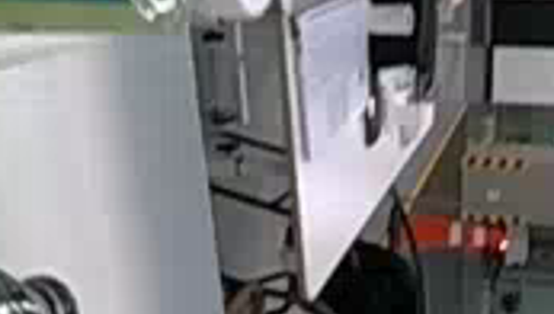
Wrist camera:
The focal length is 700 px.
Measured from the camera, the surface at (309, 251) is 1.21 m away.
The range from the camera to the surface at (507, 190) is 8.20 m.
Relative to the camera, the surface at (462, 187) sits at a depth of 8.42 m.
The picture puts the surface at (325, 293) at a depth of 1.84 m.
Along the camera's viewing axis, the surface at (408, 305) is 1.81 m out.
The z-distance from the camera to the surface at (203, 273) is 0.45 m.
